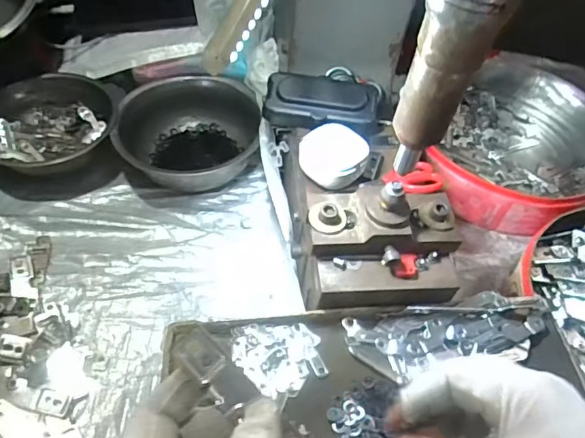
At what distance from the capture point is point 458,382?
0.242 metres

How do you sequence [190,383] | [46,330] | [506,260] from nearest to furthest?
[190,383] < [46,330] < [506,260]

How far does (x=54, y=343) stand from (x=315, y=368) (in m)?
0.219

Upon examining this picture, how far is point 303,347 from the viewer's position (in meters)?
0.377

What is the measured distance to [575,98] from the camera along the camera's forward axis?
657 millimetres

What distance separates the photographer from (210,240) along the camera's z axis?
507mm

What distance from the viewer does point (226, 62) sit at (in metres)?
0.588

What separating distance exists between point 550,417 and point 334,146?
264mm

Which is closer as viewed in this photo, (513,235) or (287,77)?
(287,77)

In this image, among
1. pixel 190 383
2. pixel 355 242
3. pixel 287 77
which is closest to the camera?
pixel 190 383

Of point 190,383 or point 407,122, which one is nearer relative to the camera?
point 190,383

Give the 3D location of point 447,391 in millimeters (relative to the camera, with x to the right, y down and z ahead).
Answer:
(77, 86, 245)

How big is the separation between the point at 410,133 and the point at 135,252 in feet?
1.011

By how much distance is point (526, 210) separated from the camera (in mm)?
522

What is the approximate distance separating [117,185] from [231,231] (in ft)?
0.461

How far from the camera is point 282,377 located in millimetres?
360

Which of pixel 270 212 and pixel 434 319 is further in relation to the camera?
pixel 270 212

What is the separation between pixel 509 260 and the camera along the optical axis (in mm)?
528

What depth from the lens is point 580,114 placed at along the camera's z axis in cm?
63.4

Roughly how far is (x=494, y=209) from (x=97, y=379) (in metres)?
0.425

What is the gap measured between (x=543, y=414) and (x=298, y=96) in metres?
0.336

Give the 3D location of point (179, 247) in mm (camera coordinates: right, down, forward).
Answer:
(-113, 28, 495)

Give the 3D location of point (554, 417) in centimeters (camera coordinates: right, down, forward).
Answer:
(11.7, 8.8, 22.0)
